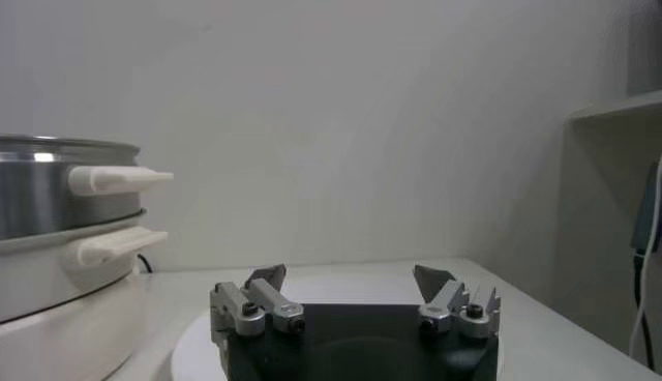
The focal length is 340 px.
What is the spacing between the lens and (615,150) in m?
0.688

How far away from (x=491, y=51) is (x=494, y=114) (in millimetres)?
122

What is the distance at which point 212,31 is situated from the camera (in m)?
0.631

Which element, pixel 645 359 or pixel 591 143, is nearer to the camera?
pixel 645 359

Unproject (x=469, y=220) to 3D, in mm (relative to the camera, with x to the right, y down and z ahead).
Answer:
(271, 56, 682)

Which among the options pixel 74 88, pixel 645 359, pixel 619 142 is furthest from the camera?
pixel 619 142

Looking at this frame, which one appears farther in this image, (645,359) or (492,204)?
(492,204)

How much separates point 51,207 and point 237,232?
407 millimetres

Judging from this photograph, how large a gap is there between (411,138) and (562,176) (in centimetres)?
32.4

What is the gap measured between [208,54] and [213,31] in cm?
4.3

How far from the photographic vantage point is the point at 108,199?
30.7 cm

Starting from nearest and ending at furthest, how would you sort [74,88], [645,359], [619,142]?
1. [645,359]
2. [74,88]
3. [619,142]

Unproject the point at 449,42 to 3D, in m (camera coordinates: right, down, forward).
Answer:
(0.222, -0.288, 0.651)

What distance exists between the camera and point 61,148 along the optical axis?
268 millimetres

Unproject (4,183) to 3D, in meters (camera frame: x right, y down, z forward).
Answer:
(-0.234, -0.006, 0.239)

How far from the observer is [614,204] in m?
0.697

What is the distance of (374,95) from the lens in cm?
65.3

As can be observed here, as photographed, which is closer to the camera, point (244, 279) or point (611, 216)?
point (244, 279)

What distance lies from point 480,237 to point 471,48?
14.74 inches

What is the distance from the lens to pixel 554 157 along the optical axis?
0.681m

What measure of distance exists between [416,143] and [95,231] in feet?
1.768

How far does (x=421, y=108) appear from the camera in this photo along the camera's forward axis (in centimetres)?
65.9

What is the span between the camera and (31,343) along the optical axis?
0.253 metres
